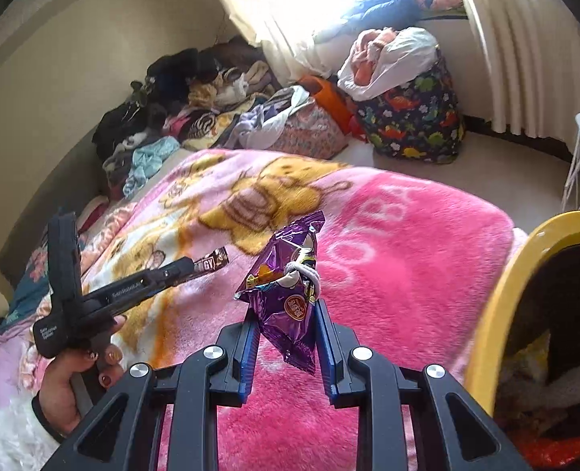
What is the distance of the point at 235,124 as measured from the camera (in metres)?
1.444

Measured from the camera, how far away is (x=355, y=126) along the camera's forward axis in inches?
55.87

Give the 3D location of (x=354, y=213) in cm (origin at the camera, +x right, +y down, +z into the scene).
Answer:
(6.6, -2.3, 24.8)

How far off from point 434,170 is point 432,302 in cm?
101.5

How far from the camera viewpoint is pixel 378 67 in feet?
2.457

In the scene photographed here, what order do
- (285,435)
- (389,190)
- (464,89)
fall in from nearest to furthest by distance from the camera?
(285,435) < (389,190) < (464,89)

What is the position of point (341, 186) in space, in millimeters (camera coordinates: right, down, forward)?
(60, -57, 277)

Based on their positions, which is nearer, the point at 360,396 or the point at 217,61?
the point at 360,396

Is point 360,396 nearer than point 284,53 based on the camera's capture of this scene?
Yes

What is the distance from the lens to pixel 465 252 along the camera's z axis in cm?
16.3

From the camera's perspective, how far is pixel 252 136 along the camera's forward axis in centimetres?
122.4

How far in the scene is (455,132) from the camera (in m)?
0.845

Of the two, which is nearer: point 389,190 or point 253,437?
point 253,437

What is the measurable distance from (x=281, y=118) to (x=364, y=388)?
129.0 cm

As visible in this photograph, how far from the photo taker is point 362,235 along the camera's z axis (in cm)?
22.6

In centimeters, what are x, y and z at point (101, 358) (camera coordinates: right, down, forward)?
(-15.9, 10.1, 14.2)

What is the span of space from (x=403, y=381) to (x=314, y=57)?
1769 mm

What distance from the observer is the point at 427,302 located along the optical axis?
153mm

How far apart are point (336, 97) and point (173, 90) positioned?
1.064 metres

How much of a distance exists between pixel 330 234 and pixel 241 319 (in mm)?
120

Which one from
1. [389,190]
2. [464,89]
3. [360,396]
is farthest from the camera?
[464,89]

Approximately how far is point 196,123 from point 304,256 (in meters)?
1.631

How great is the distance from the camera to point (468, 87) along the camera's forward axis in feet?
2.567
